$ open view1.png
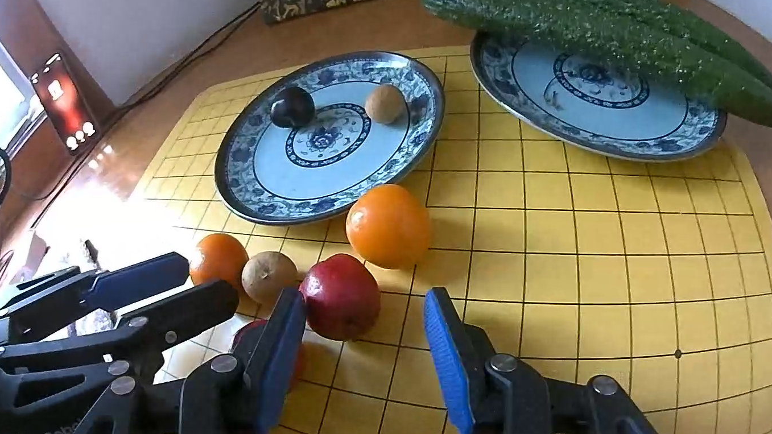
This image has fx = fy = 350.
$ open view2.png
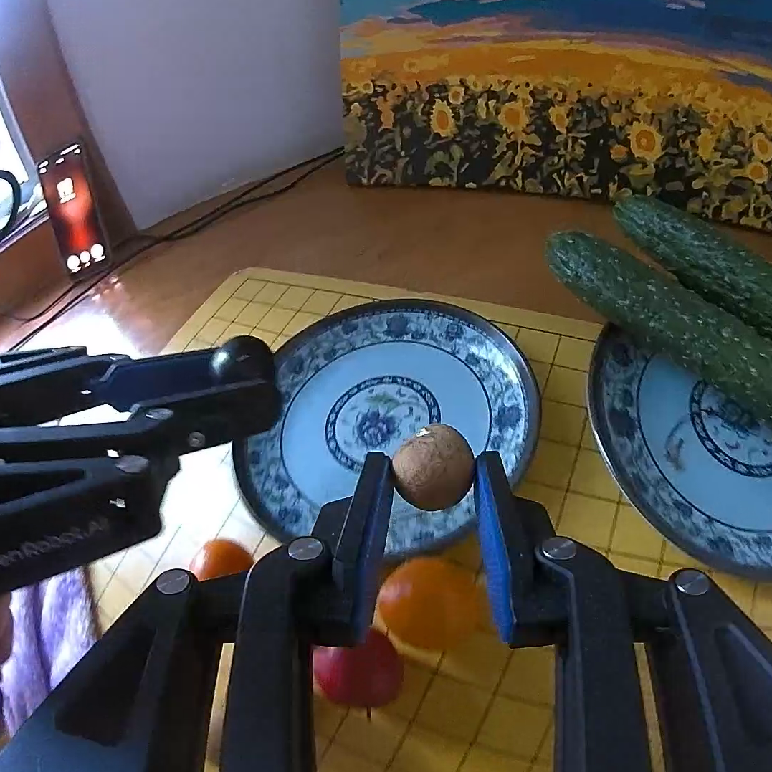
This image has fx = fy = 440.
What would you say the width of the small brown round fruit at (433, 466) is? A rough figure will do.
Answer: 2 centimeters
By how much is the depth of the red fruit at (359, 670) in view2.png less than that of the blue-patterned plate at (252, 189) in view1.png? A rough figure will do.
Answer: 9 centimeters
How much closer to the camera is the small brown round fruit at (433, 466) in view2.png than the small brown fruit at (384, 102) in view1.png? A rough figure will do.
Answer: 8 centimeters
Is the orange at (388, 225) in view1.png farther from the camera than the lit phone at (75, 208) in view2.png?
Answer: No
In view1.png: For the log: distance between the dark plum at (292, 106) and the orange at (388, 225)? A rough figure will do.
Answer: 12 centimeters
